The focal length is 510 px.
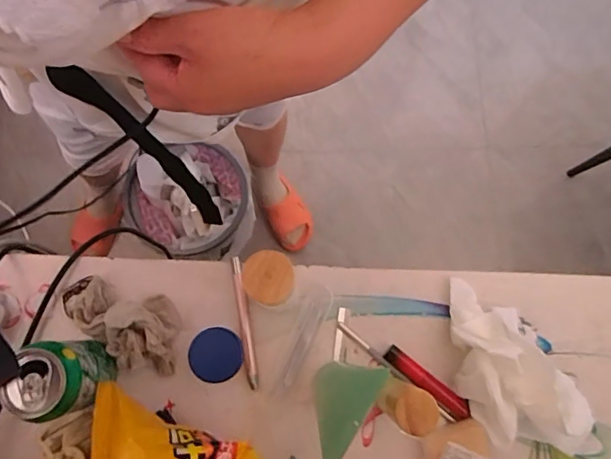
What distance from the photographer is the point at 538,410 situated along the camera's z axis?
47.6 cm

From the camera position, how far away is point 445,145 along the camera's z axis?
137.3cm

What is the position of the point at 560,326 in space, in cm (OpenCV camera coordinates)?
(26.4, 10.0, 53.3)

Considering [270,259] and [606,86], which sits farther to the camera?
[606,86]

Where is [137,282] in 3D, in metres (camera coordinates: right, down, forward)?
(-0.177, 0.056, 0.535)

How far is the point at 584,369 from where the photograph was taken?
525 millimetres

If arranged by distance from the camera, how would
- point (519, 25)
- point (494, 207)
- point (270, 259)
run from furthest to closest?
point (519, 25), point (494, 207), point (270, 259)

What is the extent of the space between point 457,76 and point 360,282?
3.547ft

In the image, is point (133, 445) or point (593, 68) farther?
point (593, 68)

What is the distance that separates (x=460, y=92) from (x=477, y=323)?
3.460 feet

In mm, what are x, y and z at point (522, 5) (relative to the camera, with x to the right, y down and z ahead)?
(663, -683, 1554)

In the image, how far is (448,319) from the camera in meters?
0.53

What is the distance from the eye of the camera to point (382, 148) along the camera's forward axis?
1378 millimetres

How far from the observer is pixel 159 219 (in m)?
1.05

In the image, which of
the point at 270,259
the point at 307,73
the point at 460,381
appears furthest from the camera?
the point at 460,381

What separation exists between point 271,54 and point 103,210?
43.46 inches

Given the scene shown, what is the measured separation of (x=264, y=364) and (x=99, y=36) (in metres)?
0.35

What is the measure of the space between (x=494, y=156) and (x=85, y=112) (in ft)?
3.63

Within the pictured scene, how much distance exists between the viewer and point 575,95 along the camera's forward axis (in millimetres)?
1393

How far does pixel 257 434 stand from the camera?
513 millimetres

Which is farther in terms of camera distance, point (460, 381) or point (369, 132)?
point (369, 132)

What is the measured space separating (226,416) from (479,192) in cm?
103.3

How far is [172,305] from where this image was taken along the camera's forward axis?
53.4 centimetres
